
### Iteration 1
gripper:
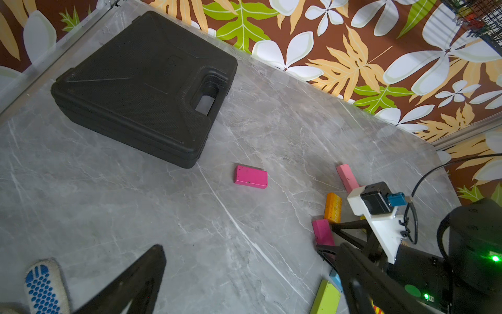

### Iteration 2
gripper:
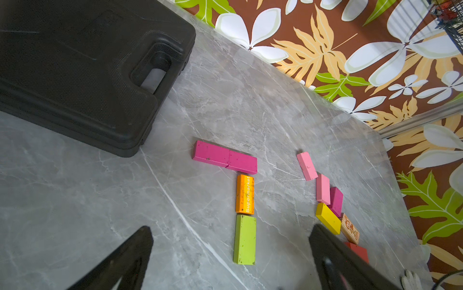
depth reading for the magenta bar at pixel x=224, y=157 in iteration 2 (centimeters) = 27.8

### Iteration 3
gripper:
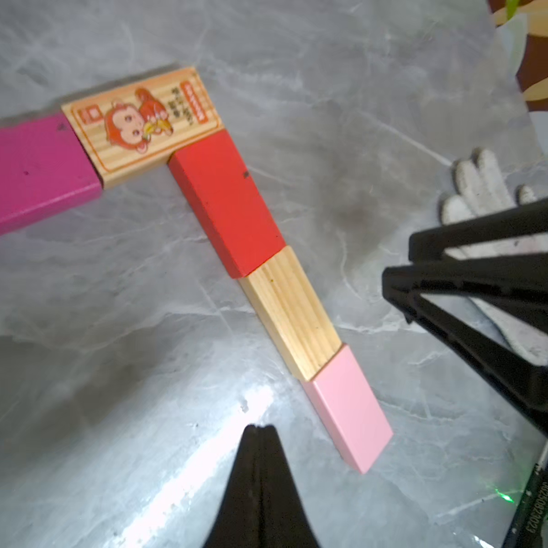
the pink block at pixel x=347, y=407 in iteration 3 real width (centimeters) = 3.2
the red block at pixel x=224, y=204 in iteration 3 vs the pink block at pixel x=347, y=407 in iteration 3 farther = pink block
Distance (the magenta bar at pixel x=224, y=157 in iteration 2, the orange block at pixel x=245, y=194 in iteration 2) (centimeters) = 6.8
